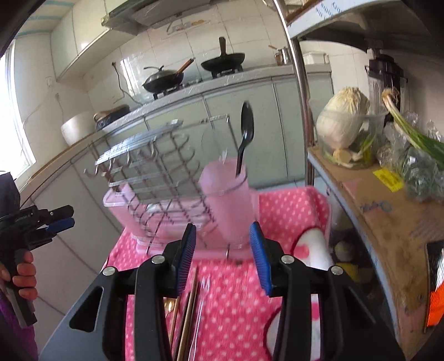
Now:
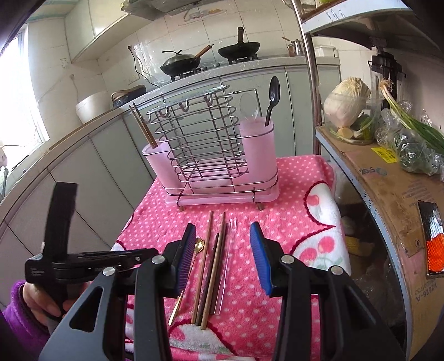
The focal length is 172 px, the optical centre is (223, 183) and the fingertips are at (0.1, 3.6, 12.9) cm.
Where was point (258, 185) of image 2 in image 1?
[232, 242]
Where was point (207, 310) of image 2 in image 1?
out of view
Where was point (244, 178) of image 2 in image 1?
[214, 235]
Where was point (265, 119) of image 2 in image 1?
[236, 163]
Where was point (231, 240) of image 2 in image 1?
[203, 301]
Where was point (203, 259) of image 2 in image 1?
[174, 319]
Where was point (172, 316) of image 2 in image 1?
out of view
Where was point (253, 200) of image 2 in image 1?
[227, 257]
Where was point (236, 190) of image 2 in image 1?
[207, 245]
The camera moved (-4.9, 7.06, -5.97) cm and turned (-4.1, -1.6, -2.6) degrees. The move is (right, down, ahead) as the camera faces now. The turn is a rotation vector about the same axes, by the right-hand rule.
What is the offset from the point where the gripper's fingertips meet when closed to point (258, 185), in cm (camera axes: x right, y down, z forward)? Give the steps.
Same point in image 1: (232, 242)
Lens distortion: small
Corrected for the turn = (232, 242) rotated by (4.1, 1.6, 2.6) degrees = (234, 229)
Shift in y = 229 - 185 = 44 px
Pixels from centre = 229 - 183 = 46 px
Depth = (focal length * move down - pixels from centre * move ahead) / shift = (172 * 7.06 - 46 * (-5.97)) / 44 = (1214.32 - (-274.62)) / 44 = 1488.94 / 44 = 33.8 cm
Right of the camera ~ 7.0 cm
Down from the camera ~ 0.4 cm
Offset = (right, down, depth) - fingertips = (7.0, 0.4, 33.8) - (0.1, 3.6, 12.9) = (6.9, -3.2, 20.9) cm
Between the fingers? no
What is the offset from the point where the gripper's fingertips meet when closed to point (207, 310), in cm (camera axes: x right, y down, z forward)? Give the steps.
Same point in image 1: out of view, so can't triangulate
Depth ~ 19.9 cm
Right of the camera ~ -2.3 cm
Down from the camera ~ 18.6 cm
Offset = (right, down, depth) - fingertips = (-2.3, 18.6, 19.9) - (0.1, 3.6, 12.9) = (-2.4, 15.0, 7.0) cm
Between the fingers? no
